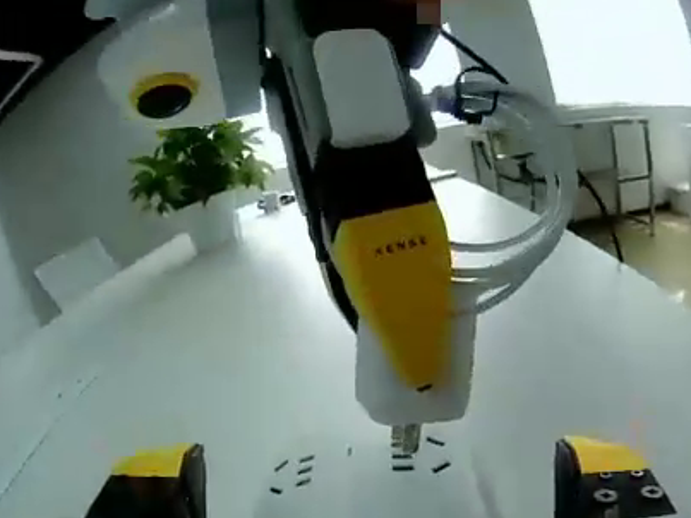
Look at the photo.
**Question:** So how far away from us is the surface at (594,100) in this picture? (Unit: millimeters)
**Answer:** 1948

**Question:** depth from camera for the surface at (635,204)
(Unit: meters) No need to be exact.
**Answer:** 2.07

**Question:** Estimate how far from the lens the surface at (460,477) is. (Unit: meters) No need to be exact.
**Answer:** 0.11

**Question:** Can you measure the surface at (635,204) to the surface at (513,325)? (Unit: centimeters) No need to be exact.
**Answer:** 279

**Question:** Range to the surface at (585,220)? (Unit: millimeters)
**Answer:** 2127

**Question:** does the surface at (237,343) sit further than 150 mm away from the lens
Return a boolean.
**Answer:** True

